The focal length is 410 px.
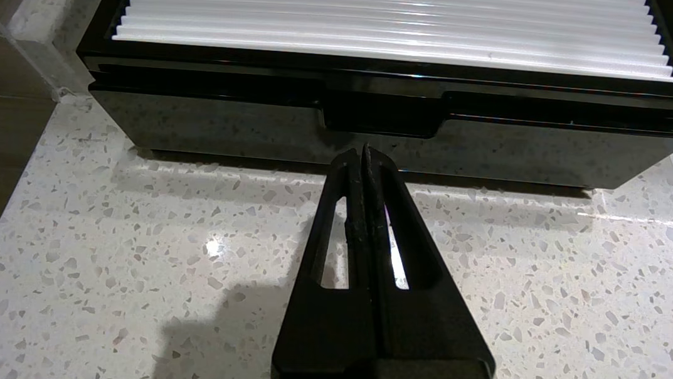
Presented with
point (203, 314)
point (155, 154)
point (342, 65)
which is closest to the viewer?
point (342, 65)

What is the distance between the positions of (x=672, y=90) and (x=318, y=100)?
11.6 cm

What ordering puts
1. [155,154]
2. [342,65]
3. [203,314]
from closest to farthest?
[342,65] < [203,314] < [155,154]

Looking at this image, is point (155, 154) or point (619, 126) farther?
point (155, 154)

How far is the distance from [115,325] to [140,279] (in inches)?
0.76

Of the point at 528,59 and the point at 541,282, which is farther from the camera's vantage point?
the point at 541,282

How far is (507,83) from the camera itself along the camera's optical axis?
134 mm

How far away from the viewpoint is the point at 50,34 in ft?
0.570

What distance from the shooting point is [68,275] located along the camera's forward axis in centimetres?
16.7

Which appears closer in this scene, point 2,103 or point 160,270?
point 160,270

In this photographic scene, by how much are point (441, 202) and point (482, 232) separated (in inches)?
0.84

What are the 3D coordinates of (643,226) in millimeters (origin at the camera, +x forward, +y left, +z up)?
(184, -137, -17)

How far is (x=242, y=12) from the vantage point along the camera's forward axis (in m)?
0.146

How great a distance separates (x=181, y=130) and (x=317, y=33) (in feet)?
0.221

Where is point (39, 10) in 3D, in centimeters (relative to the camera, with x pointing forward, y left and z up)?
(17.7, 13.3, 8.0)

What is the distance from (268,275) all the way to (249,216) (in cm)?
2.8

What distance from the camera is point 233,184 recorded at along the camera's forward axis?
18.7cm

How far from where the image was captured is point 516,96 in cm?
13.8

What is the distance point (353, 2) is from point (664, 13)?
0.371 feet

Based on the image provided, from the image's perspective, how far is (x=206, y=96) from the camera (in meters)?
0.143

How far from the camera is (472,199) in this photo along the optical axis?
187mm

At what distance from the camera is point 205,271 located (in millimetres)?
170

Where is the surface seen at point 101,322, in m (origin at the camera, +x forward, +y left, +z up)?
(0.159, 0.093, -0.053)
